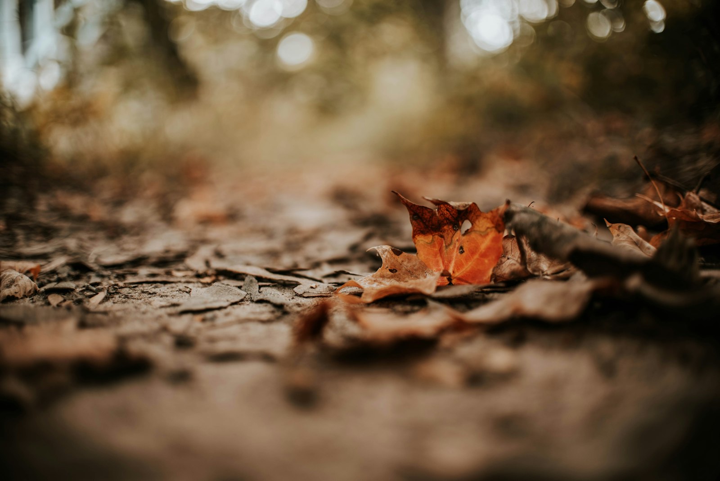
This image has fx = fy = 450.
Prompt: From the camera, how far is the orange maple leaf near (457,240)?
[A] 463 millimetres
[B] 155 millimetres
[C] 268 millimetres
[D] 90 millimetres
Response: C

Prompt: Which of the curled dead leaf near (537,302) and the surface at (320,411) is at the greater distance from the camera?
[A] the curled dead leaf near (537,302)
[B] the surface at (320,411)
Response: A

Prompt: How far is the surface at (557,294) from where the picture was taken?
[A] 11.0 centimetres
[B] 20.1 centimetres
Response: B

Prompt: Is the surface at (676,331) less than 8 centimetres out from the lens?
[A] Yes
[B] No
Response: B

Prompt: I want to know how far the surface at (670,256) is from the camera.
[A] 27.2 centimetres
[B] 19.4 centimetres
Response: B

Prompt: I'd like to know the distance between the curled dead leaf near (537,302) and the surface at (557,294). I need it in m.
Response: 0.011 metres

